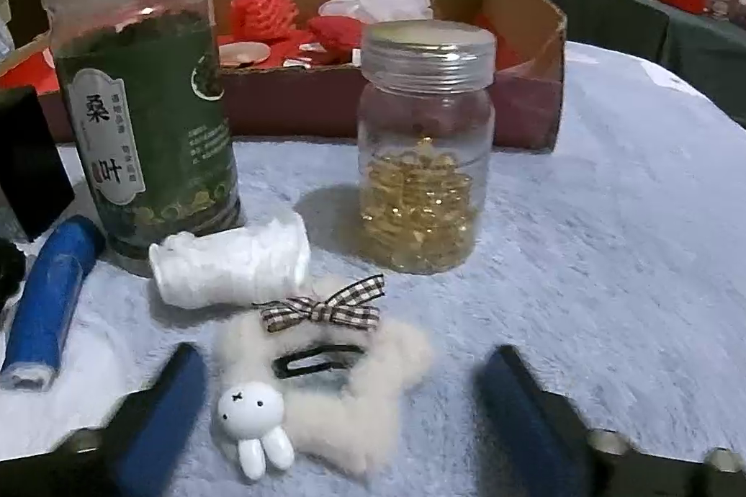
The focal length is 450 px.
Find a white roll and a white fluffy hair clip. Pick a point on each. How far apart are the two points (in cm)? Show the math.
White roll: pixel (248, 266), depth ~ 12.7 cm
White fluffy hair clip: pixel (348, 428), depth ~ 9.5 cm
Offset across the image ~ 4.5 cm
Depth offset = 12.7 - 9.5 = 3.2 cm
Total distance = sqrt(offset across the image**2 + depth offset**2) = sqrt(4.5**2 + 3.2**2) = 5.5 cm
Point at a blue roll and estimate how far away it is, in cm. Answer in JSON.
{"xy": [40, 328], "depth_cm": 11.7}
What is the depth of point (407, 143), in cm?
12.5
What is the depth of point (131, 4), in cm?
10.1
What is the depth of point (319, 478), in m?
0.095
